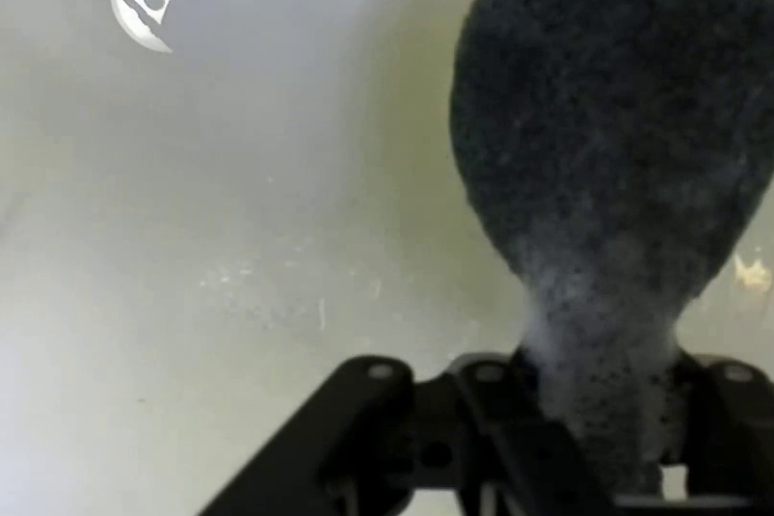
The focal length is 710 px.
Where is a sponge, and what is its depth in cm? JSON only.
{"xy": [641, 67], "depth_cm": 11.6}
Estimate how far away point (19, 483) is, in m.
0.202
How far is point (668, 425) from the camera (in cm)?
14.0
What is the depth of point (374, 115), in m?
0.183
